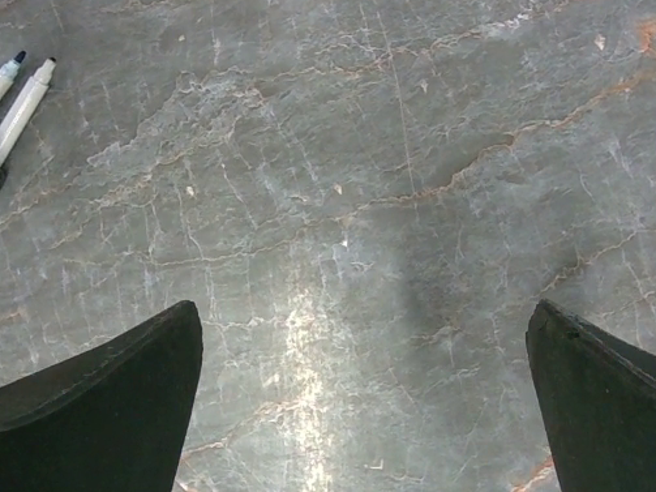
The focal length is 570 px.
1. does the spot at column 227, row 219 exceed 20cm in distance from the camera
yes
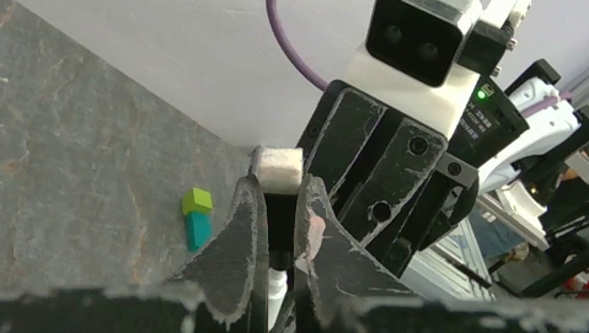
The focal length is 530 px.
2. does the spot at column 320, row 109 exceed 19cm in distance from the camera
yes
